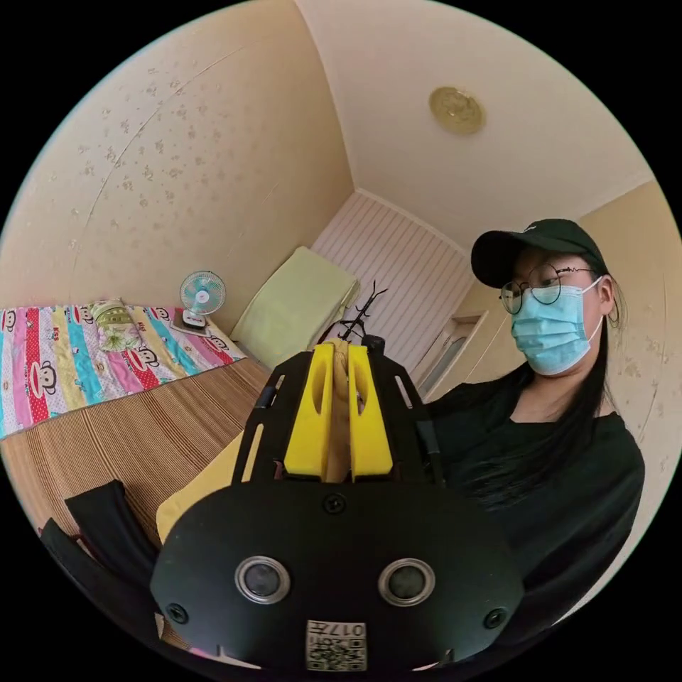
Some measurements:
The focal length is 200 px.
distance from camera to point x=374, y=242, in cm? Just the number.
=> 271.7
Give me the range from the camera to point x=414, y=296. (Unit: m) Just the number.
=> 2.707
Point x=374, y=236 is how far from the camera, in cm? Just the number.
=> 271.2
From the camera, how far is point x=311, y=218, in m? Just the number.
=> 2.376
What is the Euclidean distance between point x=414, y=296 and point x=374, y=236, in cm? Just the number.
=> 108.8
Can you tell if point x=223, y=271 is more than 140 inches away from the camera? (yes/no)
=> no
